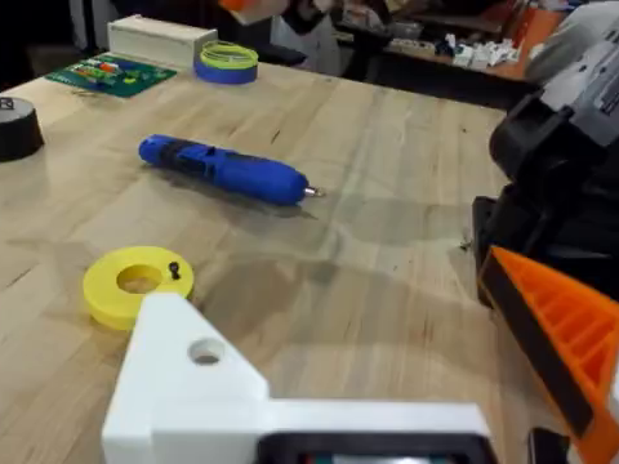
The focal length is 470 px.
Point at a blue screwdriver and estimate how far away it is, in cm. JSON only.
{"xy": [225, 169], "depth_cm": 52.5}
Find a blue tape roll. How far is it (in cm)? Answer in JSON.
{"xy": [226, 76], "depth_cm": 85.1}
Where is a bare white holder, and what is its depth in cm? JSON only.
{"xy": [195, 375], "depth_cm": 11.5}
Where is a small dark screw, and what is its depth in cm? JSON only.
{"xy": [174, 270], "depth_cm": 39.6}
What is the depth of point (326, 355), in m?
0.365
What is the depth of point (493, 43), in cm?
154.1
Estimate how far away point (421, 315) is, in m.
0.412
